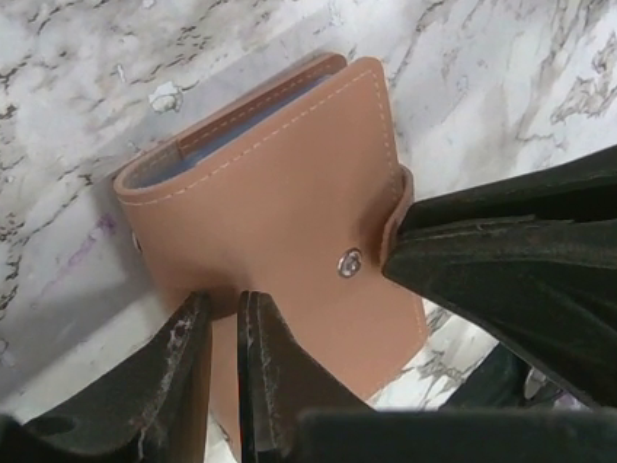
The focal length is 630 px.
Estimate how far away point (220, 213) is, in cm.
14.1
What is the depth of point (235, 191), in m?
0.141
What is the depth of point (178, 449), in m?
0.085
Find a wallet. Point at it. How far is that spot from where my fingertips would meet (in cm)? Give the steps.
Where the fingertips would meet: at (229, 306), depth ≈ 14.9 cm
Wallet: at (265, 200), depth ≈ 14.7 cm
Forward = object depth − fingertip depth = 14.7 − 14.9 = -0.2 cm
Right of the fingertips ≈ 0.8 cm
Down from the fingertips ≈ -2.5 cm
Total distance = √(forward² + right² + down²) = √((-0.2)² + 0.8² + (-2.5)²) = 2.6 cm
